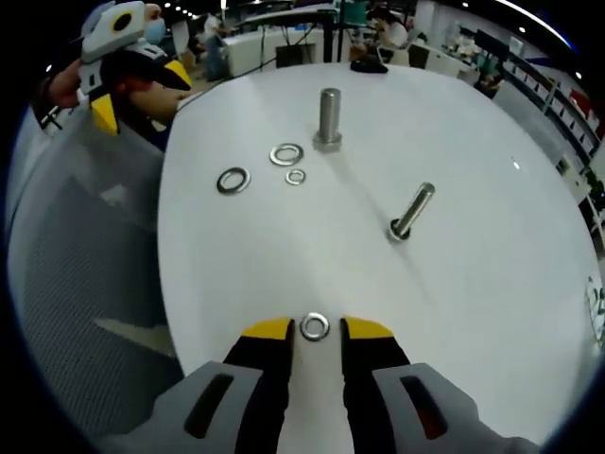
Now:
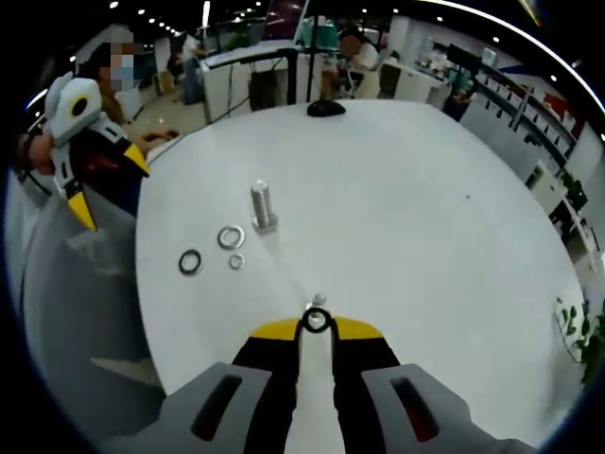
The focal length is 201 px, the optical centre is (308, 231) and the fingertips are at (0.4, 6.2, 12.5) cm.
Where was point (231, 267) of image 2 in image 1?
[288, 183]
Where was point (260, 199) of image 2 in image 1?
[329, 103]
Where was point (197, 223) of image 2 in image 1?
[241, 147]
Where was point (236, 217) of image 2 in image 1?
[292, 137]
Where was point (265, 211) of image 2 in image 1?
[331, 120]
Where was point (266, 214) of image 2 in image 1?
[332, 124]
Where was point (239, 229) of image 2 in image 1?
[296, 147]
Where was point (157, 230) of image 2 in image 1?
[191, 154]
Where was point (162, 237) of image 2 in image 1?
[196, 160]
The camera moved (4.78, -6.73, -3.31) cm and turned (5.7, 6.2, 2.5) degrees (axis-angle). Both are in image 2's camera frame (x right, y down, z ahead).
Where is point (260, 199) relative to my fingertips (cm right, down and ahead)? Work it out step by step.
In image 1: (329, 103)
Lens distortion: too large to triangulate
Depth ≈ 20.4 cm
Right of the camera ≈ -5.1 cm
Down from the camera ≈ -3.4 cm
From the fingertips = (right, down, depth) − fingertips = (-5.1, -3.4, 20.4) − (0.4, 6.2, 12.5) = (-5.5, -9.6, 7.9) cm
Would the fingertips close on that exact spot? no
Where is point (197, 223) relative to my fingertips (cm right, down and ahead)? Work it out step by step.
In image 1: (241, 147)
Lens distortion: too large to triangulate
Depth ≈ 25.0 cm
Right of the camera ≈ -15.6 cm
Down from the camera ≈ -1.1 cm
From the fingertips = (right, down, depth) − fingertips = (-15.6, -1.1, 25.0) − (0.4, 6.2, 12.5) = (-16.0, -7.3, 12.5) cm
Would the fingertips close on that exact spot? no
